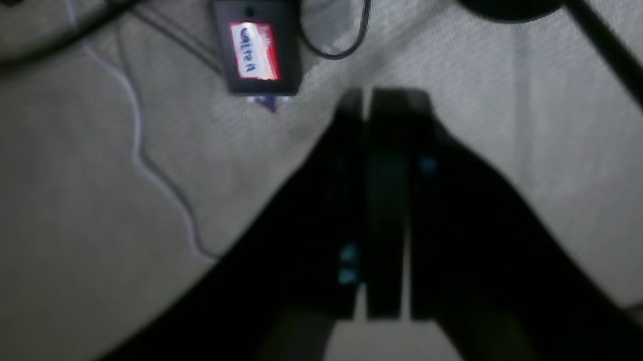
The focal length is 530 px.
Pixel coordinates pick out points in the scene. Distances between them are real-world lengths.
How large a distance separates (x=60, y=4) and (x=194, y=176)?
0.367 feet

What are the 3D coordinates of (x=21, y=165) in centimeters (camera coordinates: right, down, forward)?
(-17.2, -0.9, 33.6)

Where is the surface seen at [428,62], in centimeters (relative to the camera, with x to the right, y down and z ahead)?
(5.7, -6.3, 27.5)

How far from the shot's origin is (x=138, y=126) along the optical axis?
1.029 feet

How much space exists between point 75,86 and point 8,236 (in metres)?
0.127

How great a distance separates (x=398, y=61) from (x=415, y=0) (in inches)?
1.30

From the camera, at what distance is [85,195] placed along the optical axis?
0.344 metres

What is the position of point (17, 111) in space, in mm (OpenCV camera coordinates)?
(-164, -38, 315)

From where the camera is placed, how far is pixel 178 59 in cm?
28.9

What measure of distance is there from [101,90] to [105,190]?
0.067 metres

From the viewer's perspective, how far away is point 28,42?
29.1cm

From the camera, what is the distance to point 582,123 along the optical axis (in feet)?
0.937

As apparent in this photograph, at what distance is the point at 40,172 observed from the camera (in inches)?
13.28

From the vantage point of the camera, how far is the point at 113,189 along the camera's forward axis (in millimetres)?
341

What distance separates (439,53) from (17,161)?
0.250m

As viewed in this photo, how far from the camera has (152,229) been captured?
35.6cm

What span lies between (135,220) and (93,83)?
0.302ft

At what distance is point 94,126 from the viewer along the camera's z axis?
1.038 feet
